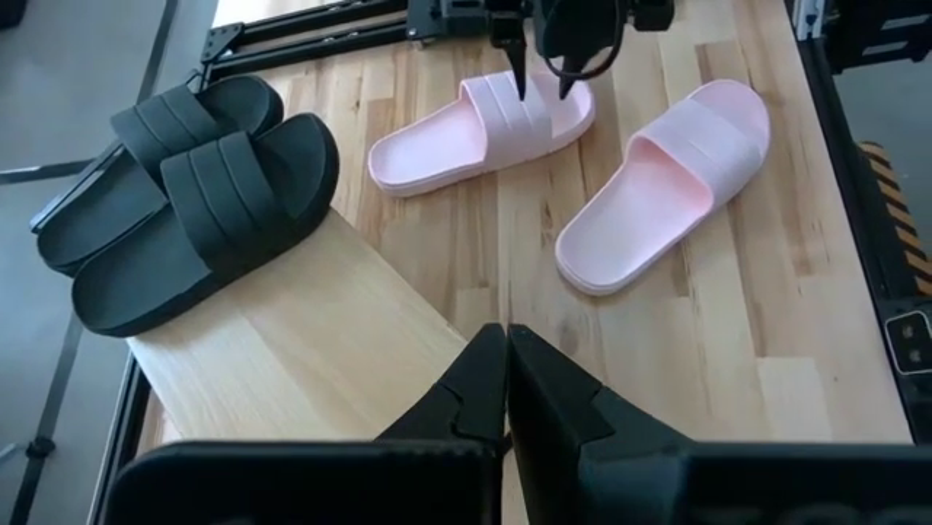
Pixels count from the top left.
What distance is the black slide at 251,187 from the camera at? 34.0 cm
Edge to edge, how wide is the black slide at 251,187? 10.0 cm
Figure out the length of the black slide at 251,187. 24.3 cm
